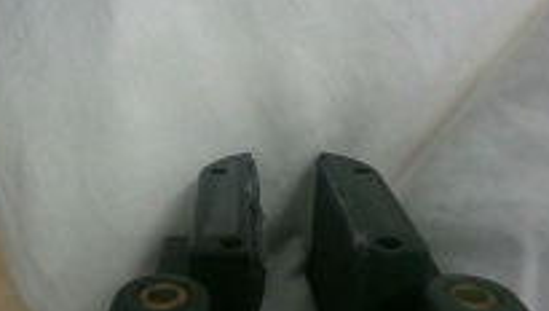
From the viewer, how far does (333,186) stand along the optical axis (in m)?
0.10

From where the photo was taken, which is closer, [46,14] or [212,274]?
[212,274]

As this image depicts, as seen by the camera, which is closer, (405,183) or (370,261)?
(370,261)

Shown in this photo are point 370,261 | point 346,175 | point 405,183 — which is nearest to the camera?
point 370,261

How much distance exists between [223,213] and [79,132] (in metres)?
0.03

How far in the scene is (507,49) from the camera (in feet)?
0.43

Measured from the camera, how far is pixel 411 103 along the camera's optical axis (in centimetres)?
11.9

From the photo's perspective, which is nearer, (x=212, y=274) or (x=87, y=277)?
(x=212, y=274)

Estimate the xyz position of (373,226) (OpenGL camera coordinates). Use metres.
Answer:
(0.014, -0.010, -0.081)

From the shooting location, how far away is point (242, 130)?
0.11 meters

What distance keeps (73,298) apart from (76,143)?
2.8 centimetres

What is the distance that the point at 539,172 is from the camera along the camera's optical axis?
0.11 m

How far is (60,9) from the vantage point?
110 mm

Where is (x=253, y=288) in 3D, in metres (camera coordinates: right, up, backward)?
(-0.003, -0.018, -0.078)

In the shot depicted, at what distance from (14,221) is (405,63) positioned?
0.08m

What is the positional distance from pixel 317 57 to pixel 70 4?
1.91 inches

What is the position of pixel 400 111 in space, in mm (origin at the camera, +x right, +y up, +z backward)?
(25, 9, -118)

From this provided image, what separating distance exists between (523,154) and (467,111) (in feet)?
0.05

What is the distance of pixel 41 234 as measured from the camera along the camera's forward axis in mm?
101

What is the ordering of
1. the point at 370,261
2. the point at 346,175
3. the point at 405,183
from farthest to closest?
the point at 405,183 → the point at 346,175 → the point at 370,261

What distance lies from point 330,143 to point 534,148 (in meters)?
0.04

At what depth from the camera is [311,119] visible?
115 mm

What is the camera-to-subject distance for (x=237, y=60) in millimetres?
113
